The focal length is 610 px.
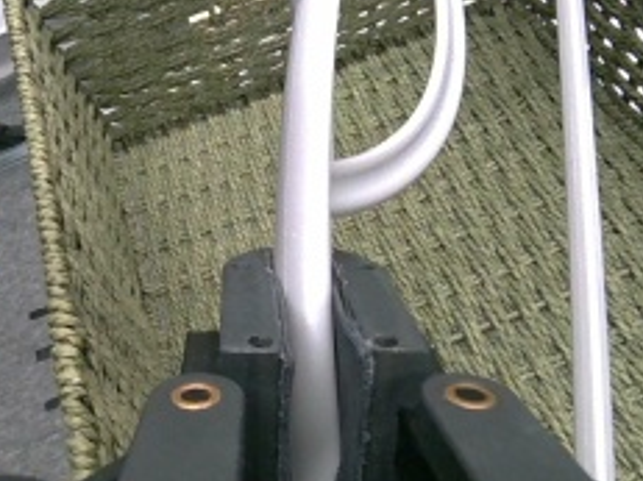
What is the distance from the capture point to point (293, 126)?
11.2cm

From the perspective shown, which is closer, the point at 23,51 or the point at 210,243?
the point at 23,51

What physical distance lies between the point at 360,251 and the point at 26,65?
6.56 inches

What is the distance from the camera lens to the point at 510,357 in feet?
0.859

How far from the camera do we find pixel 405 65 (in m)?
0.355

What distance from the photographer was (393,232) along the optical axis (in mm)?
299

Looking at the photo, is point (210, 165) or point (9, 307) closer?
point (210, 165)

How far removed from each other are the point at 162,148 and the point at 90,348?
0.647ft

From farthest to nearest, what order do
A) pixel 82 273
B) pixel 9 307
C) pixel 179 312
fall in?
pixel 9 307
pixel 179 312
pixel 82 273

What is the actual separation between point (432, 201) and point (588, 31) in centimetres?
11.4

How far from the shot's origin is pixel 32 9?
0.850ft

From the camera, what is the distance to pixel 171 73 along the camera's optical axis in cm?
32.3

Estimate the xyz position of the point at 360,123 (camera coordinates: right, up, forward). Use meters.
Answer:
(0.019, 0.063, 0.335)

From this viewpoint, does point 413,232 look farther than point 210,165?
No

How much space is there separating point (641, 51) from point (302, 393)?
0.885 ft

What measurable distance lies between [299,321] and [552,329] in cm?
20.1

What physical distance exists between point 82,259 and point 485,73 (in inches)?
9.72

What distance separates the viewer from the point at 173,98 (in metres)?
0.333

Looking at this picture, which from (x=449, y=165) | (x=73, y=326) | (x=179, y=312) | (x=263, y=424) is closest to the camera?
(x=263, y=424)

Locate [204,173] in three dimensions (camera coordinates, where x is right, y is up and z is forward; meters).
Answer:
(-0.065, 0.037, 0.327)

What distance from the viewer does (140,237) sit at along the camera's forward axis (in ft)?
1.023

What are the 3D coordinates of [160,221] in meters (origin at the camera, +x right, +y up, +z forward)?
(-0.087, 0.011, 0.316)

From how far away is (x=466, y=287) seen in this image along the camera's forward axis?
280mm
